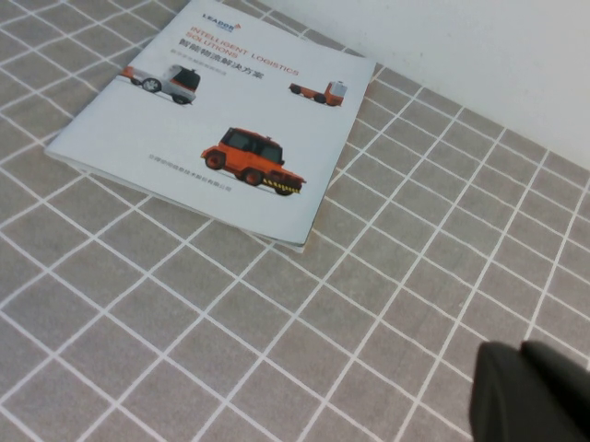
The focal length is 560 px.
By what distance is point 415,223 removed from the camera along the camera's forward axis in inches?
18.54

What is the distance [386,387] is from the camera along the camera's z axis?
1.193 feet

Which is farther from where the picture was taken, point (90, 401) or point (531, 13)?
point (531, 13)

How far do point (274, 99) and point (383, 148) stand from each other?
0.115m

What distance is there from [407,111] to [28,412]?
17.20 inches

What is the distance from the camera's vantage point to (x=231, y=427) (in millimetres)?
325

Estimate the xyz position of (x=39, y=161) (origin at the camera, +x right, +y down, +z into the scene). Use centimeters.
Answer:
(-19.1, -5.4, 42.3)

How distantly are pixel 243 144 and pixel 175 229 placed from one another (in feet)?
0.376

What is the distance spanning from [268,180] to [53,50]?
23.9 centimetres

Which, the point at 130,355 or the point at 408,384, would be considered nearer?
the point at 130,355

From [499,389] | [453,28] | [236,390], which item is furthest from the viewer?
[453,28]

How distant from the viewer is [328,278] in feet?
1.349

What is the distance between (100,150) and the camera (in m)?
0.442

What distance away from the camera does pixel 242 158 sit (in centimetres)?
47.3

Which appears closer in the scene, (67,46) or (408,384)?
(408,384)

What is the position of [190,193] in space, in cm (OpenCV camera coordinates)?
(-8.0, -3.1, 43.4)

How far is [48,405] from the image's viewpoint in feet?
1.021

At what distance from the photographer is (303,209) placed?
0.451 meters

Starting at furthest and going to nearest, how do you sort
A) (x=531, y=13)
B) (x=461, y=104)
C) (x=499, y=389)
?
(x=461, y=104) → (x=531, y=13) → (x=499, y=389)

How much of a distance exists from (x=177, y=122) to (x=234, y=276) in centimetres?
16.5

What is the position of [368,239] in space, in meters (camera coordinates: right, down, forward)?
(0.060, 0.005, 0.446)

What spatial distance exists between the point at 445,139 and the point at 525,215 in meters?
0.109

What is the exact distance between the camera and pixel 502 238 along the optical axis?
48.2 centimetres
